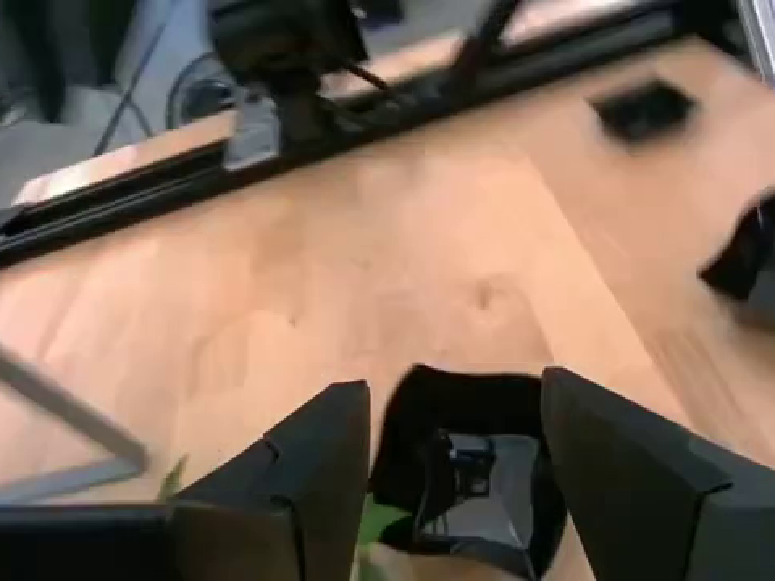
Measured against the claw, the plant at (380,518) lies left.
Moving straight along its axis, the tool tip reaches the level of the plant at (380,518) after 102 millimeters.
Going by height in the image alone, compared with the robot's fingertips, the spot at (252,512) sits lower.
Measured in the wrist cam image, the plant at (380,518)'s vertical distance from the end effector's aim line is 131 millimeters down.
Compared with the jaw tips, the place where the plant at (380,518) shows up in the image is lower.
